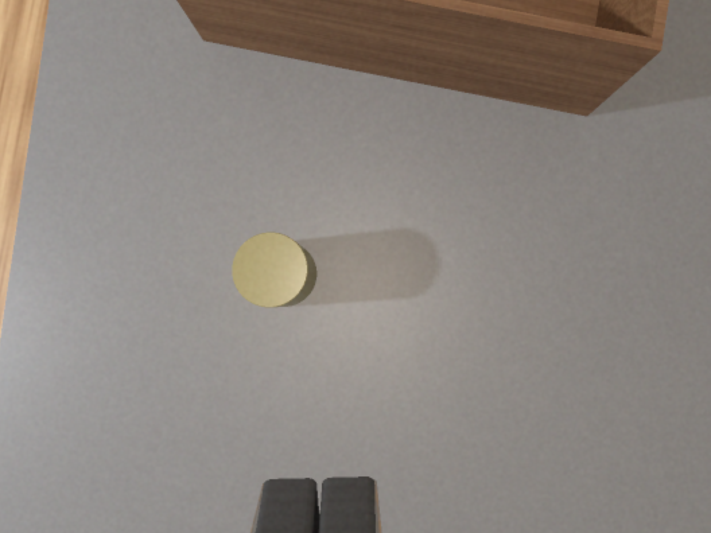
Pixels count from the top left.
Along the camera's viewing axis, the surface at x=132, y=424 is 28.1 centimetres out.
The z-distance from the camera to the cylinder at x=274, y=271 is 24.5 centimetres.
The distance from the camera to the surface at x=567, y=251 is 27.9 centimetres.
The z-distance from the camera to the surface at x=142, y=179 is 29.0 centimetres.
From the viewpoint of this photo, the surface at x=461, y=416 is 27.5 centimetres away.
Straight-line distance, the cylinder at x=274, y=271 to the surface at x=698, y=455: 23.2 centimetres.
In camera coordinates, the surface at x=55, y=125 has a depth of 29.3 centimetres.
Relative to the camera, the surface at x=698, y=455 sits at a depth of 26.9 centimetres.
